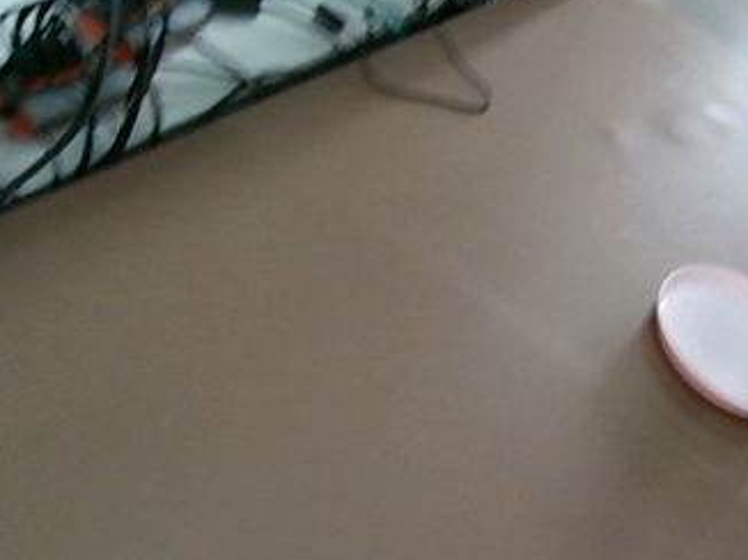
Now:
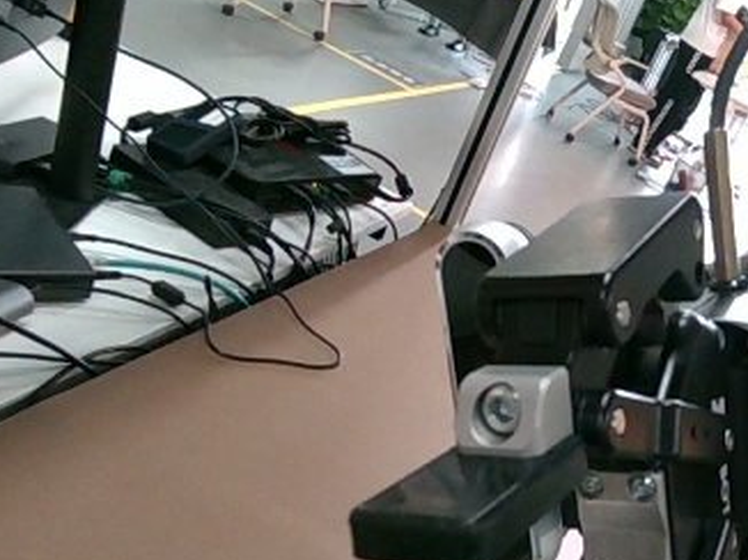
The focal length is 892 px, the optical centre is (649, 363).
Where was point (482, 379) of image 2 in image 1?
moved
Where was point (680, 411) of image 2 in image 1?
moved
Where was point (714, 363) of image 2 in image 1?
moved
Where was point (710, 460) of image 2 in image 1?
moved
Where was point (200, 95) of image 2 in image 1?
out of view
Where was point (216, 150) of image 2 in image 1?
out of view
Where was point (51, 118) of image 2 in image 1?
out of view
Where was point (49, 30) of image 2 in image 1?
out of view
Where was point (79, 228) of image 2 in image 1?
out of view
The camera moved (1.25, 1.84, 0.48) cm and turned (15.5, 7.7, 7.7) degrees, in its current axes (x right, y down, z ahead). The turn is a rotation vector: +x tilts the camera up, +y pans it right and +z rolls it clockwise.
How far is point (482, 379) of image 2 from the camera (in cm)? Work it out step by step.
Same point in image 1: it moved, so can't triangulate
Depth by eye ≈ 19.1 cm
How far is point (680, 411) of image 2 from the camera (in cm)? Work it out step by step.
Same point in image 1: it moved, so can't triangulate
Depth by eye ≈ 23.3 cm
